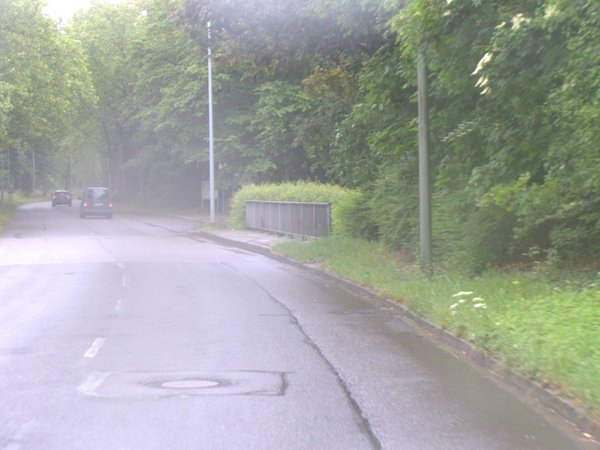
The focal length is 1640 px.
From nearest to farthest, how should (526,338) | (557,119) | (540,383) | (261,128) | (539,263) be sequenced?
(540,383) → (526,338) → (557,119) → (539,263) → (261,128)

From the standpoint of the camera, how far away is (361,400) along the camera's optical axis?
39.7ft

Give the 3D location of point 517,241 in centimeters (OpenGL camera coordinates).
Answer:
(310, -24, -2336)

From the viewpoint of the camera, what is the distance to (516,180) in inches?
847

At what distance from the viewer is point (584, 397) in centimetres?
1104

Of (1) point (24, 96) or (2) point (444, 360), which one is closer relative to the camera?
(2) point (444, 360)

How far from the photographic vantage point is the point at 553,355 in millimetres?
12662

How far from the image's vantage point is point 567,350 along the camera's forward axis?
1303 centimetres

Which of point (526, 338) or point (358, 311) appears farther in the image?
point (358, 311)

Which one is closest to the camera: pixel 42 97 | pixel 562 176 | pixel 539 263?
pixel 562 176

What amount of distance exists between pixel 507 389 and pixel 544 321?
2.44m

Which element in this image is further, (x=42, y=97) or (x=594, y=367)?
(x=42, y=97)

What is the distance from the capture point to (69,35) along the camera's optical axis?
76.0 metres

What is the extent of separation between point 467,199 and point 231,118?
3850 centimetres

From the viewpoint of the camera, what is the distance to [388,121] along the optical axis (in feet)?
113

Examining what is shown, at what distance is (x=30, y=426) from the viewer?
10680 mm

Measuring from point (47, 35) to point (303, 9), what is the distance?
41.1 metres

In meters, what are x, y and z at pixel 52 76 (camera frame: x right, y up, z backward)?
(-11.29, 6.73, -75.11)

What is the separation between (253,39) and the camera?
127 ft

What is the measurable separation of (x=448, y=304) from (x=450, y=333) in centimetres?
58

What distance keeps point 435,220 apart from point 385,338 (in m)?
10.5

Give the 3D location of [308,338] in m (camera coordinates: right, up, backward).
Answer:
(0.09, -1.17, -17.06)

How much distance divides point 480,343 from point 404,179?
15.5 meters
